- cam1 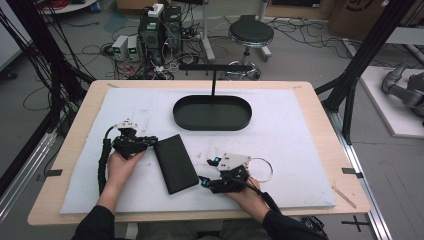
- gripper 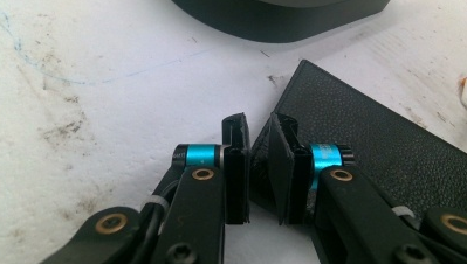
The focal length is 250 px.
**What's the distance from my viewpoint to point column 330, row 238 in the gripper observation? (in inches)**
2.8 inches

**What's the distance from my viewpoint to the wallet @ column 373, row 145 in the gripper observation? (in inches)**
5.5 inches

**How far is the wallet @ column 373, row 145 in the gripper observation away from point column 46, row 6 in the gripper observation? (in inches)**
8.2 inches

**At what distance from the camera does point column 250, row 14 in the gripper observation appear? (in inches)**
6.7 inches

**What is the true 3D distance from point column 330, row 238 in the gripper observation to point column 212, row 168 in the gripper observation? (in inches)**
1.5 inches

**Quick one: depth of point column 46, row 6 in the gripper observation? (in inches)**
6.0 inches

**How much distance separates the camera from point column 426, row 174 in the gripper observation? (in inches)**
5.4 inches

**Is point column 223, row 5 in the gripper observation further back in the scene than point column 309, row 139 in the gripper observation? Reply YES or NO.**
YES

